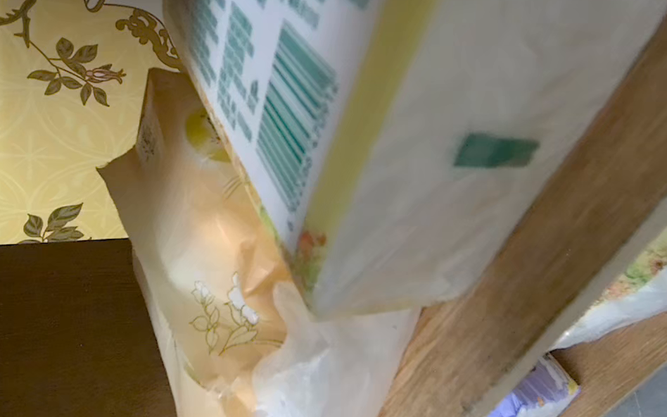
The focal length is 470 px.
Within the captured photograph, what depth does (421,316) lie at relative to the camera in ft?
0.460

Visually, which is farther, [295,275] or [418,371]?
[418,371]

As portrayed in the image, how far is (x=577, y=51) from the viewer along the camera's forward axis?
3.15 inches

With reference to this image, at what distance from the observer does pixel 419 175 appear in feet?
0.266

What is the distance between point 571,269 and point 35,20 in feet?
1.615

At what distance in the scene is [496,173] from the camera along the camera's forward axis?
91 mm

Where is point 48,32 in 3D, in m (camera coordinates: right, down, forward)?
(-0.277, -0.159, 0.438)

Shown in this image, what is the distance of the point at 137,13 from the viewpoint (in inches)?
18.12

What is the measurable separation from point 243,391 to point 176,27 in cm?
10.0

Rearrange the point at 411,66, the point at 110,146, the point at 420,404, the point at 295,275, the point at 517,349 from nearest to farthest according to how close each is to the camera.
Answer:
the point at 411,66 < the point at 295,275 < the point at 517,349 < the point at 420,404 < the point at 110,146

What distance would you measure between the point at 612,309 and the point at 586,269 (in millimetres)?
120

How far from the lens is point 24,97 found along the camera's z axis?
475 millimetres

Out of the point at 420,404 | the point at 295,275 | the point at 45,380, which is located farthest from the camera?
the point at 45,380

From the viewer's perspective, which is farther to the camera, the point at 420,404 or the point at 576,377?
the point at 576,377

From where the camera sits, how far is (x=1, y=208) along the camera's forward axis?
22.26 inches

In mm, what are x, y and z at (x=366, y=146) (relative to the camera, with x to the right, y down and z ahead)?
(5, -9, 74)

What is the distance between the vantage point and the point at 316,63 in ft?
0.258

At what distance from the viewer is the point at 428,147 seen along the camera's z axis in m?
0.078

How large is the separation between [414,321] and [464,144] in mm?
67

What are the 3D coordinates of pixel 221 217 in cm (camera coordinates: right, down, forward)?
(-3.0, 0.2, 12.5)

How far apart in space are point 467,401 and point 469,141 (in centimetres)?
7.4

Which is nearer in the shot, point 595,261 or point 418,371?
point 595,261

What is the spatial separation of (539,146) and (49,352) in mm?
283
